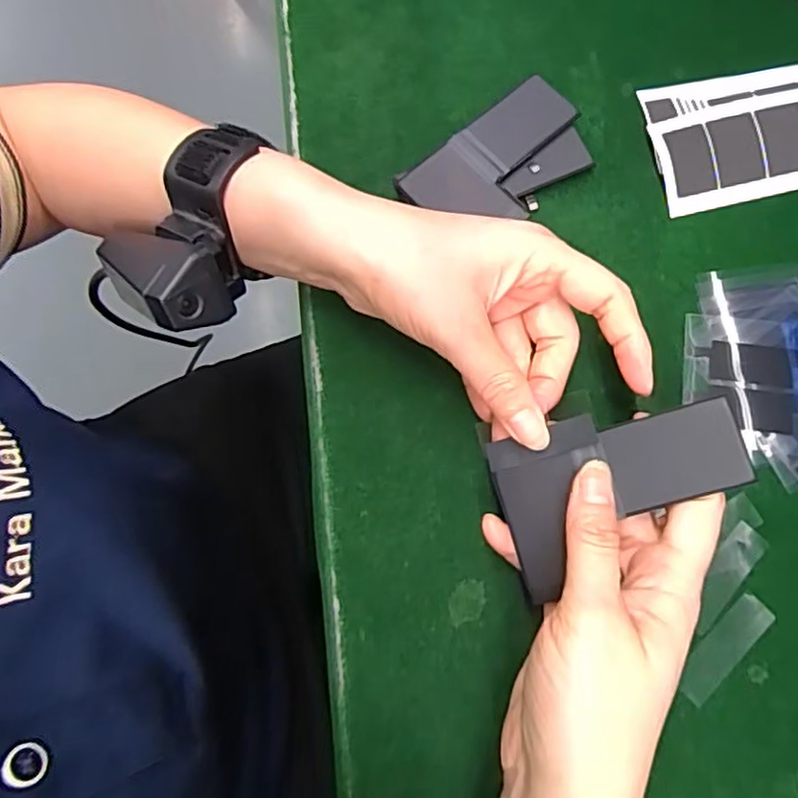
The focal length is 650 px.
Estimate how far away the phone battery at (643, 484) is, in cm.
25.0
